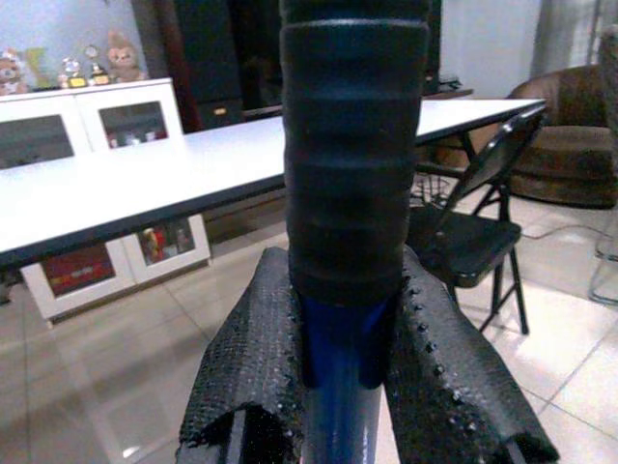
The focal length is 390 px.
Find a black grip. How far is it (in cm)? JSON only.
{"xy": [340, 171], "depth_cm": 6.1}
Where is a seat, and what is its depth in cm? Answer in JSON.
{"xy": [466, 251], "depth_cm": 93.5}
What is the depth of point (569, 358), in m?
1.04
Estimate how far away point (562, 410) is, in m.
0.91
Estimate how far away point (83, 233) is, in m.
0.48
